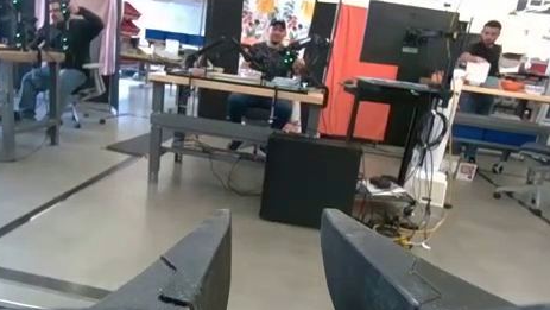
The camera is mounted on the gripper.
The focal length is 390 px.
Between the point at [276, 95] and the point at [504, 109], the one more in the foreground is the point at [276, 95].
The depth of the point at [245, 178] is 327 cm.
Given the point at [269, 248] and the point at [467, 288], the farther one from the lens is the point at [269, 248].
